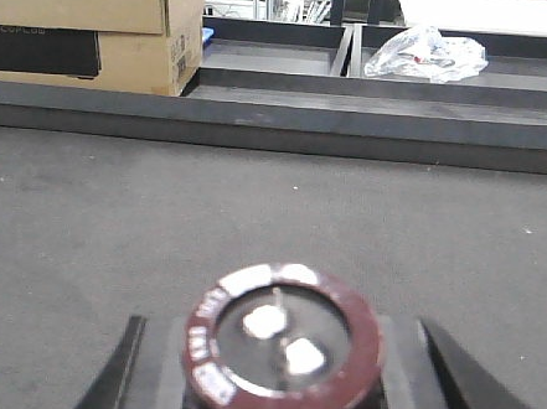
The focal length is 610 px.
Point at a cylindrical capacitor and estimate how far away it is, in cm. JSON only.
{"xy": [282, 357], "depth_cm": 8.9}
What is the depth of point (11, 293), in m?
0.63
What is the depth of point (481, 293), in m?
0.66
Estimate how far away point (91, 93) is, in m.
0.94
